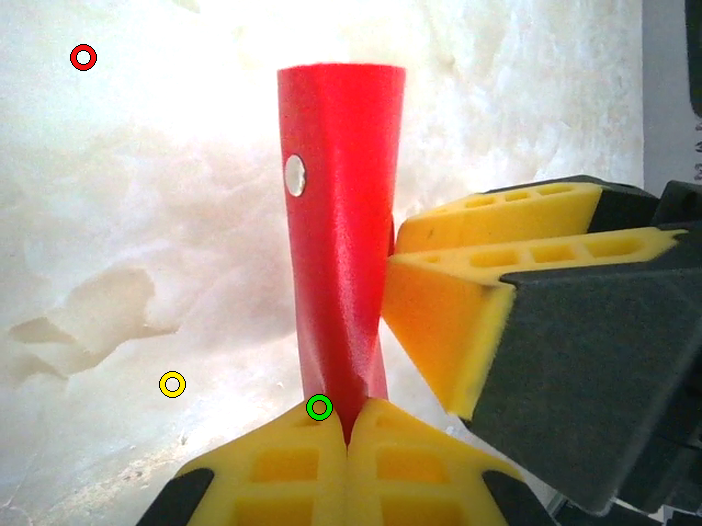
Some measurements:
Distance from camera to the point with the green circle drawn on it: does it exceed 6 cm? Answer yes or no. yes
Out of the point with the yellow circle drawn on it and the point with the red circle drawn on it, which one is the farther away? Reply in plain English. the point with the yellow circle drawn on it
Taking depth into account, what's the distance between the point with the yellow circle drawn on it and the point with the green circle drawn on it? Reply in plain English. It's about 8.6 cm.
